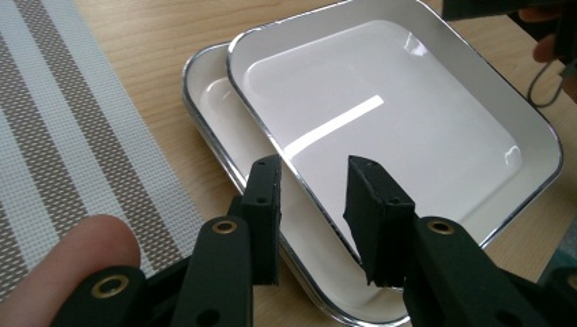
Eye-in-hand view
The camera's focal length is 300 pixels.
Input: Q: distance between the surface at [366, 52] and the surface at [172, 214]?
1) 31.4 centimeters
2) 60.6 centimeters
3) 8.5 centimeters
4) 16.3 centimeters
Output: 4
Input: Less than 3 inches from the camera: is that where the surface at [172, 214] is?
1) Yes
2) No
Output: 2
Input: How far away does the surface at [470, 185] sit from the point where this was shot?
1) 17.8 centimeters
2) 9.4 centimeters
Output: 1
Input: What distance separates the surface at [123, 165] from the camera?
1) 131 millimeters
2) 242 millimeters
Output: 1
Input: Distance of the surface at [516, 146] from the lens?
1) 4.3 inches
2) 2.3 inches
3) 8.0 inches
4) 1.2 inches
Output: 3
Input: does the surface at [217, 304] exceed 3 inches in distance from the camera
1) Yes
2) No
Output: 2
